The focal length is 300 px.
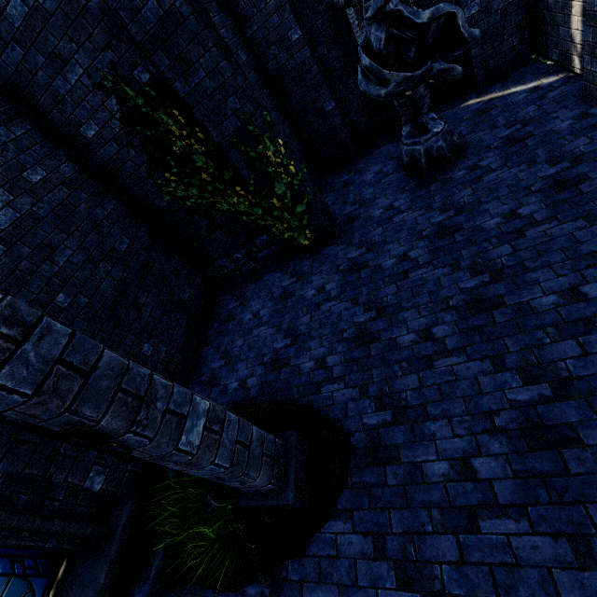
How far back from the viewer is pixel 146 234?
6.20 metres

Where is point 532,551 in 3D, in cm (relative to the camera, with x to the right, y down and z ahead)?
(175, 189, 223)

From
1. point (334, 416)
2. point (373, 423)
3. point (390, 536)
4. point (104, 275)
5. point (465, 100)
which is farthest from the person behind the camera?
point (465, 100)

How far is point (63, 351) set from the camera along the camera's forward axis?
1793 mm

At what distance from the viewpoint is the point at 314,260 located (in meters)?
6.07

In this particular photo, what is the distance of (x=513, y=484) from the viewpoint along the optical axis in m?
2.50

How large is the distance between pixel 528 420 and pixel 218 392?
14.3 feet

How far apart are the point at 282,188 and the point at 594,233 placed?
4.29 meters

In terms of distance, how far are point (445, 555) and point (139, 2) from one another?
6.71 m

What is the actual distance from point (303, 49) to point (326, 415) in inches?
282

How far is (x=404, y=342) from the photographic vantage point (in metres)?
3.85

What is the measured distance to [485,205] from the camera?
4488 mm

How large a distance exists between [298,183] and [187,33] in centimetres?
245

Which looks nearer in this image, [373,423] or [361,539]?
[361,539]

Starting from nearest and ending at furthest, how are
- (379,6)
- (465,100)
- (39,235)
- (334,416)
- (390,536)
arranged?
(390,536) → (334,416) → (379,6) → (39,235) → (465,100)

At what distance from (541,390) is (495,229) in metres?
2.30

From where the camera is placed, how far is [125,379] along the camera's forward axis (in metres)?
2.05

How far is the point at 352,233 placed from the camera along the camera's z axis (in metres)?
5.93

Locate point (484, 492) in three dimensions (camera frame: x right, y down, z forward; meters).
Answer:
(1.60, 1.67, 2.57)

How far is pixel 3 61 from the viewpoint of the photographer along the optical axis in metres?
4.44

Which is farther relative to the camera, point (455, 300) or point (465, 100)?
point (465, 100)

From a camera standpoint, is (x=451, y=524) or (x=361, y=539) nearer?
(x=451, y=524)

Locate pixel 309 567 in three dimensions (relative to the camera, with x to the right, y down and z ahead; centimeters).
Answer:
(11, 265, 294)
